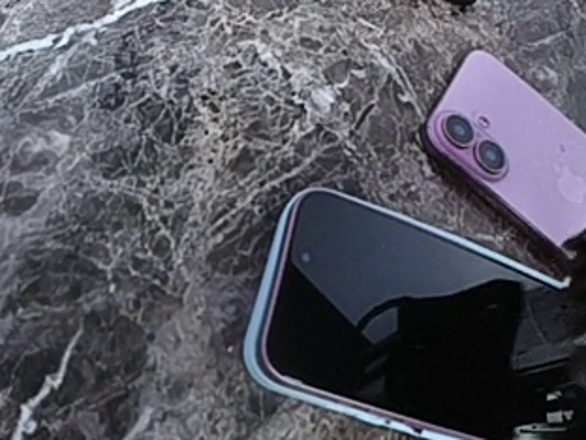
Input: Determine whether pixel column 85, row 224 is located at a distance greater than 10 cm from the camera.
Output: Yep
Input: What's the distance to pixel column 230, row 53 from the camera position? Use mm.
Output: Pixel column 230, row 53 sits about 265 mm away.
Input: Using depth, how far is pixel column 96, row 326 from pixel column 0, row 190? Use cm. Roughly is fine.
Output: 6 cm or so.
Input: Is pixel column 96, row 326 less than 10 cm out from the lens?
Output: Nope
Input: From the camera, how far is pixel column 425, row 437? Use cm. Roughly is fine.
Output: 22 cm.
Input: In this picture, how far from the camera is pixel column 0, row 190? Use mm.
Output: 215 mm, roughly.
